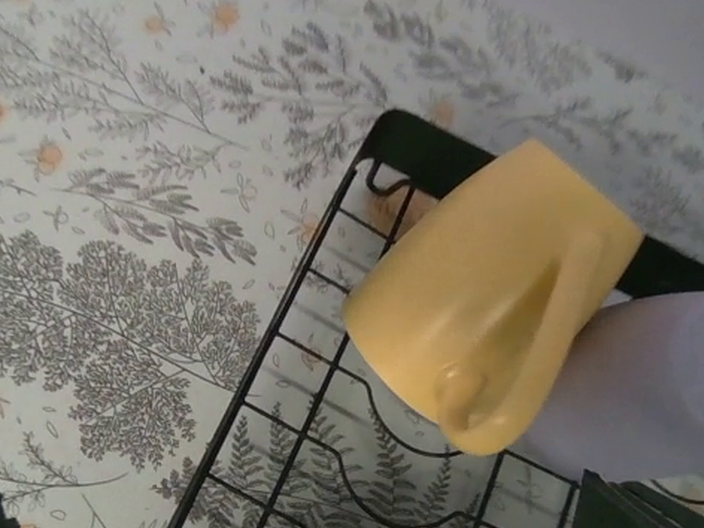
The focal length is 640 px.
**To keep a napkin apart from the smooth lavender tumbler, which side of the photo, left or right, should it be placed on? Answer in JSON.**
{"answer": "left"}

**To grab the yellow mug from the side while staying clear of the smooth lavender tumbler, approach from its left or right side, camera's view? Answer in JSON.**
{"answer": "left"}

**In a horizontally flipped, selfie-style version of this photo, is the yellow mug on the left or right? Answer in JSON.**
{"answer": "left"}

